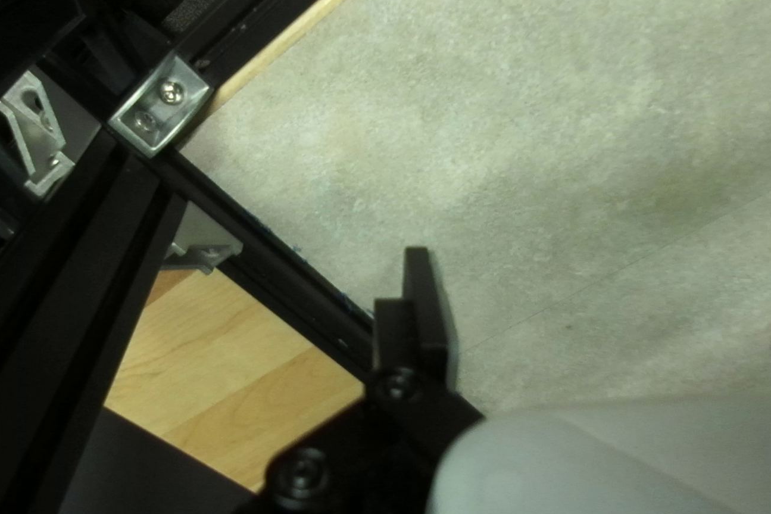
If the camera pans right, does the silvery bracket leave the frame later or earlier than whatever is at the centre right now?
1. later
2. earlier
2
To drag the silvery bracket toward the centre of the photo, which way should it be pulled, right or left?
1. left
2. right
2
